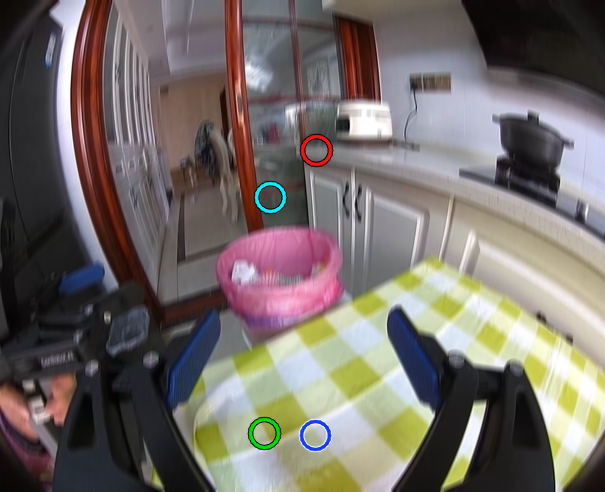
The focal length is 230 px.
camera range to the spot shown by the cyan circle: 1.256 m
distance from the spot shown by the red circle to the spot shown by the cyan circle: 0.435 m
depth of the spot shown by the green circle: 0.223 m
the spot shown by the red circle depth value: 0.915 m
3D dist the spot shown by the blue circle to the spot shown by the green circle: 0.063 m
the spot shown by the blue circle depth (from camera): 0.218 m
